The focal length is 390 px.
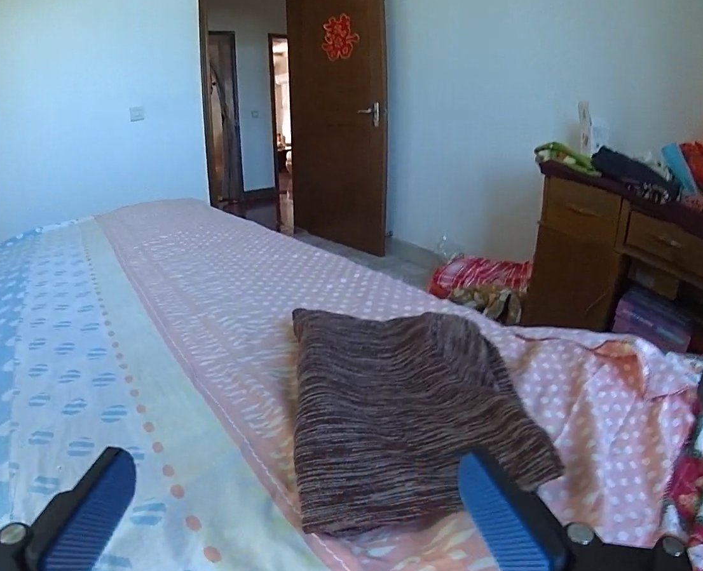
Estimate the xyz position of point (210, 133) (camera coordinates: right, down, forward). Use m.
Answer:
(-0.872, -1.013, 2.281)

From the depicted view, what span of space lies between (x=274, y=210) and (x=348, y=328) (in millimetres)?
4055

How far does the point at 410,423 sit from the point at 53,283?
734 mm

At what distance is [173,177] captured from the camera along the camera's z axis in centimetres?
218.4

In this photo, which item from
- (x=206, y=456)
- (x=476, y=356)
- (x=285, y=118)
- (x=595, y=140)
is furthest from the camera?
(x=285, y=118)

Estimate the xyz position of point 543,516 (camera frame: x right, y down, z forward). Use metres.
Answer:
(0.047, 0.050, 0.071)

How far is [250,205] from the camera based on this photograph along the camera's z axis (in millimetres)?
4262

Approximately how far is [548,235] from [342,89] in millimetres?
1740

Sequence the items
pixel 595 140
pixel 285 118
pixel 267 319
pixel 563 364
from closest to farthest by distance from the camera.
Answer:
pixel 563 364
pixel 267 319
pixel 595 140
pixel 285 118

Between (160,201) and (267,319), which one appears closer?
(267,319)

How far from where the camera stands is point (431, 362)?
363mm

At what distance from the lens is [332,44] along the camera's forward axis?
89.78 inches

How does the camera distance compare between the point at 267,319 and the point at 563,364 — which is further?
the point at 267,319

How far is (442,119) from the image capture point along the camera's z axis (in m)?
2.024

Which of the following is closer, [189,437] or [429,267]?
[189,437]

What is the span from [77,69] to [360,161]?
1845mm

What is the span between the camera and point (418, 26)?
1.902 m

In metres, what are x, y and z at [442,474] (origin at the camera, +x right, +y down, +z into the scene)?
(0.071, 0.136, 0.258)

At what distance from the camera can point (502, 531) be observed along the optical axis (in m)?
0.076

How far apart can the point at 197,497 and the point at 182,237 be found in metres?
0.734

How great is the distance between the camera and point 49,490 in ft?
0.726

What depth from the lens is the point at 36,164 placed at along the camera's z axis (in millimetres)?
1576

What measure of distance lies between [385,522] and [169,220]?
1.024 metres
